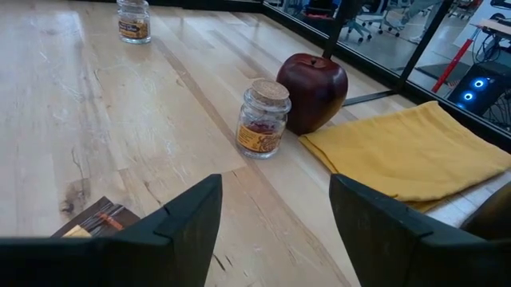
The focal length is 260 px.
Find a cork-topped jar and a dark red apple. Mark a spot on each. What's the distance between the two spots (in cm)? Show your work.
Cork-topped jar: pixel (262, 118), depth ≈ 20.5 cm
Dark red apple: pixel (317, 81), depth ≈ 22.2 cm
Offset across the image ≈ 5.8 cm
Depth offset = 22.2 - 20.5 = 1.7 cm
Distance = √(offset across the image² + depth offset²) = √(5.8² + 1.7²) = 6.0 cm
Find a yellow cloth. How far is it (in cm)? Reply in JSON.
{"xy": [411, 154], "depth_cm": 27.0}
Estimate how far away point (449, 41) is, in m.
3.570
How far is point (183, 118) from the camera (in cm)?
25.2
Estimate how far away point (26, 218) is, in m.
0.150
